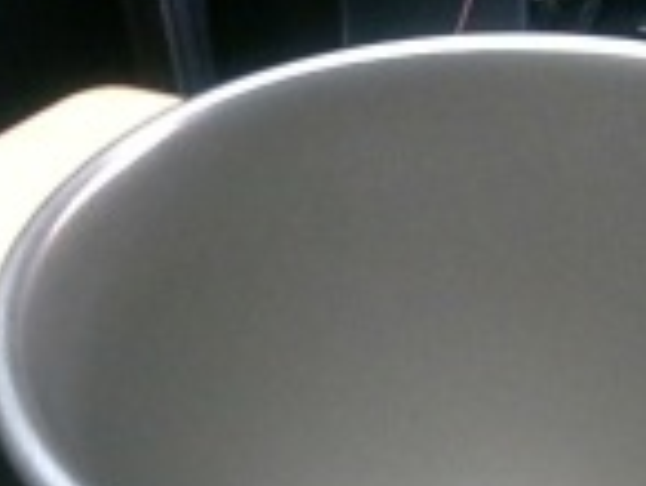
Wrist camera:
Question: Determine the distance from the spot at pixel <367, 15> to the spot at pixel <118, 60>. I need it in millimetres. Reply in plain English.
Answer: Approximately 380 millimetres.

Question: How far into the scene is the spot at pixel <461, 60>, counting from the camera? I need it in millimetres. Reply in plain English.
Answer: About 104 millimetres.

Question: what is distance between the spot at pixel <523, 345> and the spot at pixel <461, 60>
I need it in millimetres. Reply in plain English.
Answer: Around 34 millimetres, point to point.

